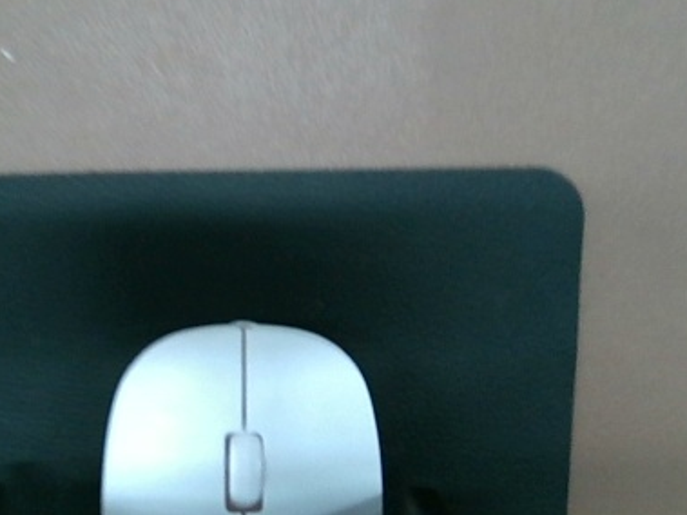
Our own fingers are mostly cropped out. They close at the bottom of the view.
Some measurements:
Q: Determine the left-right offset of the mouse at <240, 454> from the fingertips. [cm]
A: 0.9 cm to the right, more or less.
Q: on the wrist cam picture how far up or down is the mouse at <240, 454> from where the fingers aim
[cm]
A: Move 2.0 cm up.
